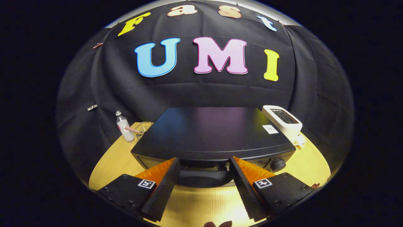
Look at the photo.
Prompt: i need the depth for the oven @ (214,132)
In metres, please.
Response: 0.209 metres.

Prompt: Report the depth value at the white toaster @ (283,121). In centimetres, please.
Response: Estimated at 29.5 centimetres.

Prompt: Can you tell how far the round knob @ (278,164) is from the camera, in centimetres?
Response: It's roughly 14.5 centimetres from the lens.

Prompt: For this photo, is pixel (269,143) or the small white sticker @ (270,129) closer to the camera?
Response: Pixel (269,143), by the look of it.

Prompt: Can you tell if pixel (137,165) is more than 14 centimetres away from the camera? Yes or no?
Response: Yes

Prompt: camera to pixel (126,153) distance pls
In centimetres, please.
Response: It's 35.5 centimetres away.

